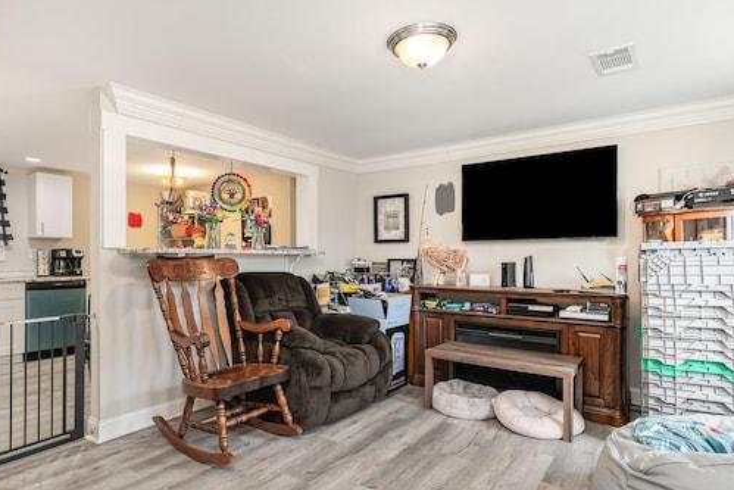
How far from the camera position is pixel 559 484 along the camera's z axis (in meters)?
2.32

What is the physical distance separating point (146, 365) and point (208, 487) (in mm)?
1234

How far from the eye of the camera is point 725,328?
279cm

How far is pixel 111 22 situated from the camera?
2105 mm

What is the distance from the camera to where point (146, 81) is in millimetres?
2795

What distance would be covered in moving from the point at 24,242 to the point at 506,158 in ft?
19.1

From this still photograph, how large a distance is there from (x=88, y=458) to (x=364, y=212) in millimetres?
3528

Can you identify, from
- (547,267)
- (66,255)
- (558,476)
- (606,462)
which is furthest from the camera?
(66,255)

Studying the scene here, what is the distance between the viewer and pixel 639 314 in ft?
11.7

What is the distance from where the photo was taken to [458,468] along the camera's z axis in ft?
8.12

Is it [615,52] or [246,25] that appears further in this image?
[615,52]

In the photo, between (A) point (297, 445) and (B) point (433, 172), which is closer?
(A) point (297, 445)

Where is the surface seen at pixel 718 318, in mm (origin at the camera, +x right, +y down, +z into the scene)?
(2142, 458, 2826)

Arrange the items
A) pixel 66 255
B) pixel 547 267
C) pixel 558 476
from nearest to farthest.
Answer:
pixel 558 476 < pixel 547 267 < pixel 66 255

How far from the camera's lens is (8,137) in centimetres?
395

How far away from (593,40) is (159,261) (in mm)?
2803

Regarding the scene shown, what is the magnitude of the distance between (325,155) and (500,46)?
2506mm

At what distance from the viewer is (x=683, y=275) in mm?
2937

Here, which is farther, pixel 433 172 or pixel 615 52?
pixel 433 172

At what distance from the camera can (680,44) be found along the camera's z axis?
250 cm

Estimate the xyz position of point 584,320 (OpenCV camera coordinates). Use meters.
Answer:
(1.60, 0.56, 3.35)

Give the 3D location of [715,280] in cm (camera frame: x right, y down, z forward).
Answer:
(213, 22, 284)

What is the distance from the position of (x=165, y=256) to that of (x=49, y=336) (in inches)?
121
